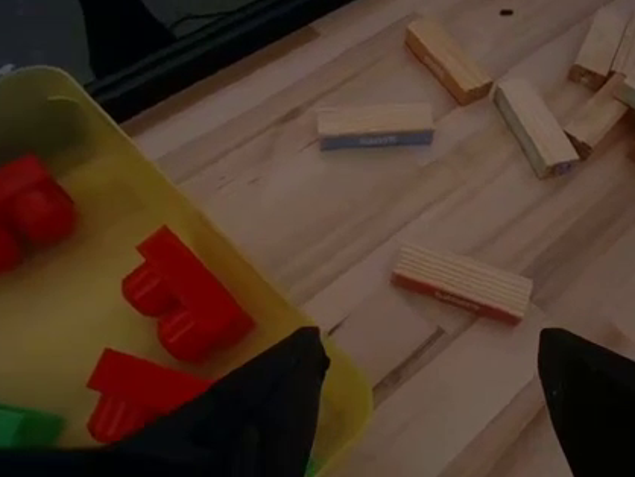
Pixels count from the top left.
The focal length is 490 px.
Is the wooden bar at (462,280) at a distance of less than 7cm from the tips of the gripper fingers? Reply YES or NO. NO
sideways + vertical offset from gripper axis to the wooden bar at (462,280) right 2.9cm, down 4.3cm
